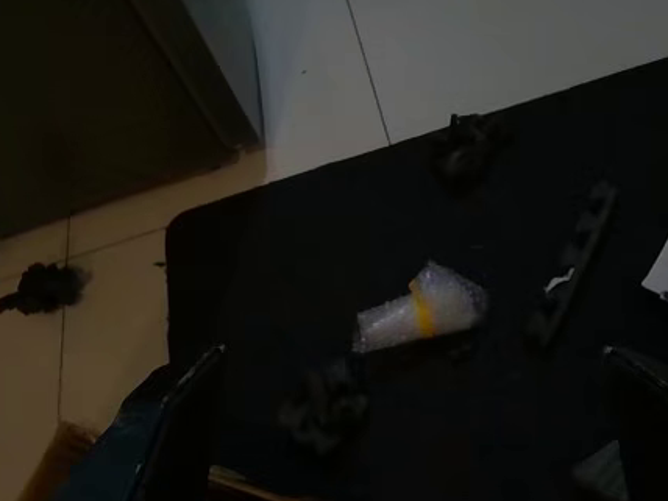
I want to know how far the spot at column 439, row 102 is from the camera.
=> 79.7cm
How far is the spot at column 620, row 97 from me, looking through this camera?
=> 71.0cm
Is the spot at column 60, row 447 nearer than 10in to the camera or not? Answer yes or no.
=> No
